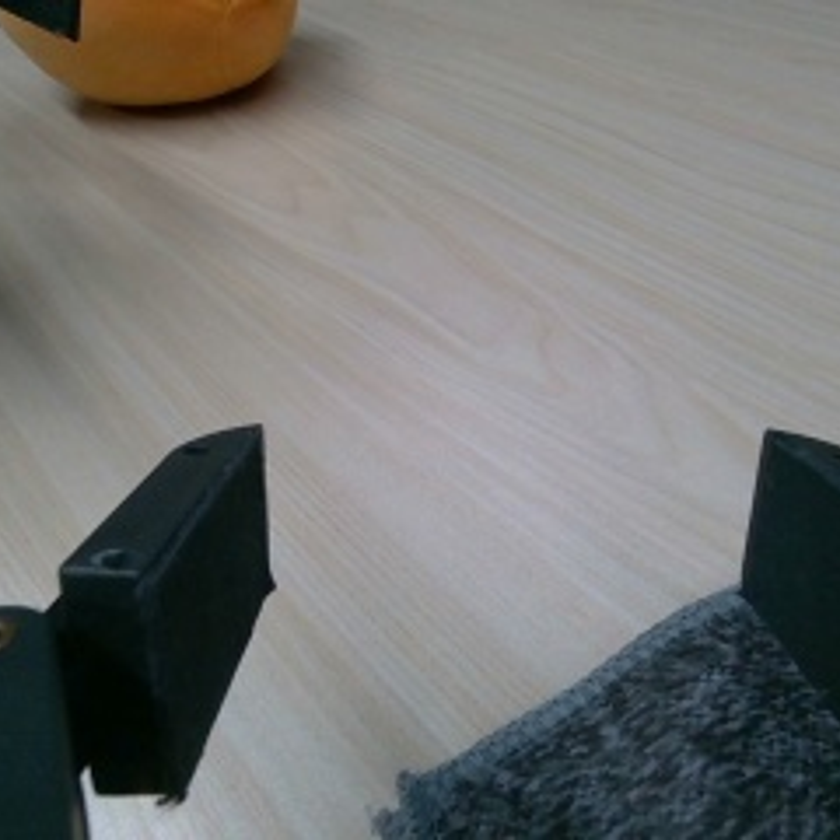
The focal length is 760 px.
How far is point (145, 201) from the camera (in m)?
0.323
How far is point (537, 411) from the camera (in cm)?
21.9
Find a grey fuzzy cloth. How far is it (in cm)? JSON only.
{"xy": [687, 743], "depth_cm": 12.9}
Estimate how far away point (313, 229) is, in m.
0.297
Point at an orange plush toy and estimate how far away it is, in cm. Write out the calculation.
Pixel: (162, 50)
Edge pixels: (22, 52), (281, 52)
Size in pixels = 281 - 22 = 259 px
Actual size ≈ 12.1 cm
Depth = focal length * actual size / size in pixels = 760 * 12.1 / 259 = 35.5 cm
